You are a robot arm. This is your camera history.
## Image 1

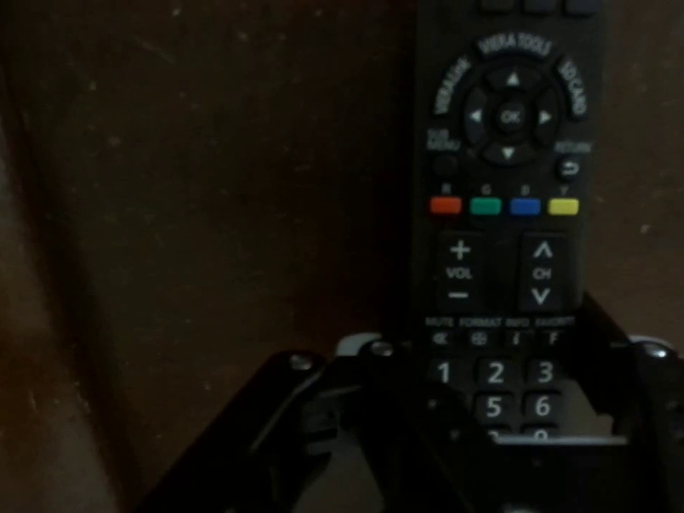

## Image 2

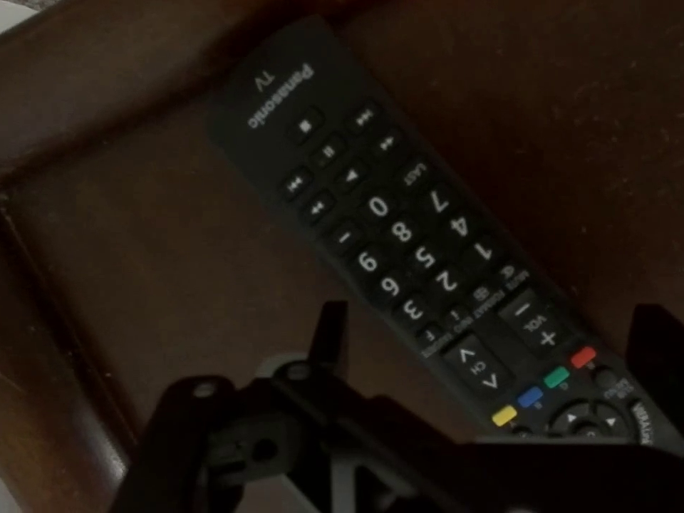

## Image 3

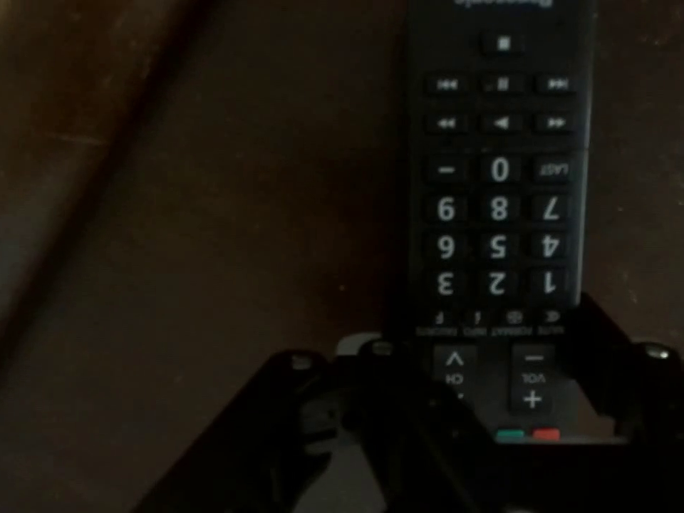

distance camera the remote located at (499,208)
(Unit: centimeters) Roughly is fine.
14 cm.
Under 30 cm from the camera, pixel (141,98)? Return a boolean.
True
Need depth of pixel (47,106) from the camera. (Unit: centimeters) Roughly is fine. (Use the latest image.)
15 cm.
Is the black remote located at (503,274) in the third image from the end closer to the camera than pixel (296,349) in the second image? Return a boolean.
True
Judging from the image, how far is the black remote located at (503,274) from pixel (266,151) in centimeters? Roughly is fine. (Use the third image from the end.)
8 cm.
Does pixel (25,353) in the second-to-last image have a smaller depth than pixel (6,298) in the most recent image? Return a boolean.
False
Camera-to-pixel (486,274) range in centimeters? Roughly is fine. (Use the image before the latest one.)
16 cm.
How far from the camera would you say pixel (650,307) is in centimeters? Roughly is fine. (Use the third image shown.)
18 cm.
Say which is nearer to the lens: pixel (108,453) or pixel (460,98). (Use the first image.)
Pixel (460,98).
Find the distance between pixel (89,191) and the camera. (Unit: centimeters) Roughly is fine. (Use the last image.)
17 cm.
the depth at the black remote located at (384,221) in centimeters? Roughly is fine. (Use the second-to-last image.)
16 cm.
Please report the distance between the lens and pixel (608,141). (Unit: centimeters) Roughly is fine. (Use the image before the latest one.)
17 cm.
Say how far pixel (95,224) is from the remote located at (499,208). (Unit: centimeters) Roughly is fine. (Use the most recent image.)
13 cm.
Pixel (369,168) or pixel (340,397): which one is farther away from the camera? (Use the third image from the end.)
Pixel (369,168).
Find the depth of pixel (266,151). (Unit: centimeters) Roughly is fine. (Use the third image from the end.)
17 cm.
